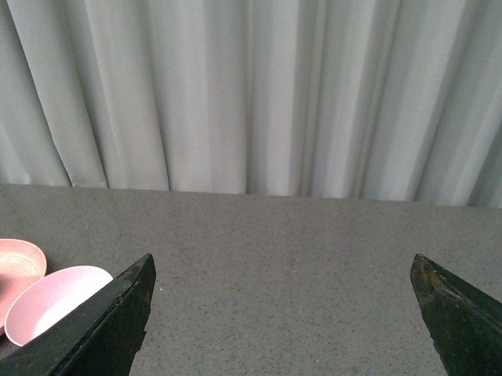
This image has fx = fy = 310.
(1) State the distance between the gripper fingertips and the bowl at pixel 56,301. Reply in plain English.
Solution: The gap from the gripper tips to the bowl at pixel 56,301 is around 0.444 meters.
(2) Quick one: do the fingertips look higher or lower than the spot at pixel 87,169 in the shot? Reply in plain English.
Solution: The fingertips are lower in the shot.
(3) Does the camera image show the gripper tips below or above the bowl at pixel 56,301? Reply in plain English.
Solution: The gripper tips appear above the bowl at pixel 56,301 in the camera image.
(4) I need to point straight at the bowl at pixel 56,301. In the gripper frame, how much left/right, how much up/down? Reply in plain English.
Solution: To center the bowl at pixel 56,301 on the tool axis, the gripper moves 0.276 meters left and 0.274 meters down.
